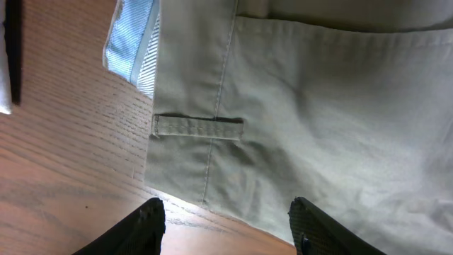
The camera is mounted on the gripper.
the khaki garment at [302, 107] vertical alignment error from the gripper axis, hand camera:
1cm up
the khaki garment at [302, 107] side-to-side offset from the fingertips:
6cm to the right
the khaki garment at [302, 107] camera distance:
17cm
